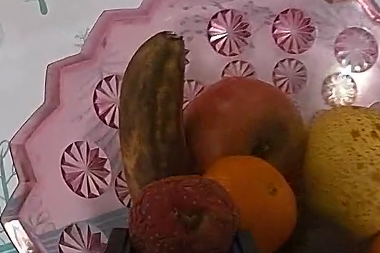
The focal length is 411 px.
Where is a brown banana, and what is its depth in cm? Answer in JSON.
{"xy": [151, 101], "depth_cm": 18.0}
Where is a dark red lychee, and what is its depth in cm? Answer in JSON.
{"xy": [181, 227], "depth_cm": 10.5}
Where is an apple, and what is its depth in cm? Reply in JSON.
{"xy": [244, 121], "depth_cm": 19.5}
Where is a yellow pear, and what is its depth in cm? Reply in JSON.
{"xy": [354, 167], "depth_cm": 18.2}
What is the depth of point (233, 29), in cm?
24.9
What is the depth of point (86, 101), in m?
0.207
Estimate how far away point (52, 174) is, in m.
0.185
